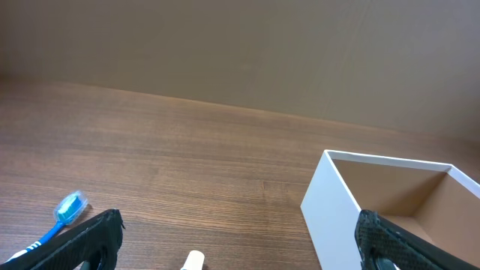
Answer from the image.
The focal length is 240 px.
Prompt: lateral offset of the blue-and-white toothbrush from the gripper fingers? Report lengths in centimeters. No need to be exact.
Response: 19 centimetres left

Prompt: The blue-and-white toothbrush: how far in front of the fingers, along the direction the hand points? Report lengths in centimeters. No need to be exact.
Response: approximately 13 centimetres

